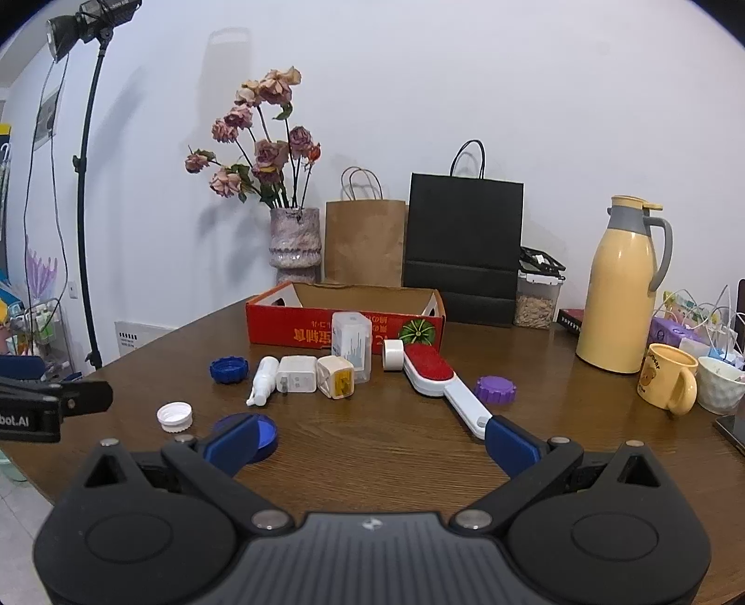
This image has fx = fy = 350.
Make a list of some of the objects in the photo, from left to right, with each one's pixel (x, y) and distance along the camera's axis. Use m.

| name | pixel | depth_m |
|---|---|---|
| white plastic cap | [173, 417] | 0.319 |
| blue plastic lid | [227, 370] | 0.427 |
| white plastic bottle | [264, 379] | 0.401 |
| blue plastic lid | [268, 439] | 0.306 |
| red cardboard box | [290, 314] | 0.548 |
| flower vase | [295, 248] | 0.788 |
| clear plastic container | [352, 331] | 0.434 |
| brown paper bag | [364, 238] | 0.806 |
| red and white brush | [428, 373] | 0.430 |
| black paper bag | [463, 241] | 0.717 |
| purple plastic lid | [488, 389] | 0.417 |
| clear plastic container | [537, 295] | 0.723 |
| yellow thermos jug | [625, 278] | 0.464 |

